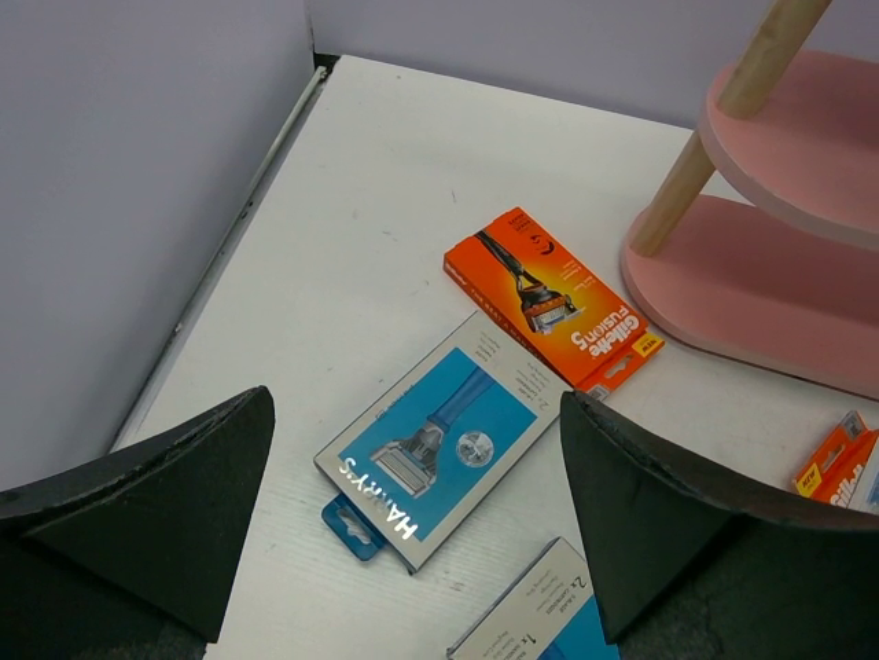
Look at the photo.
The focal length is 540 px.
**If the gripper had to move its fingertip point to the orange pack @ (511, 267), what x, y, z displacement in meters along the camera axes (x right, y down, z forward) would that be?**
0.075, -0.082, 0.359

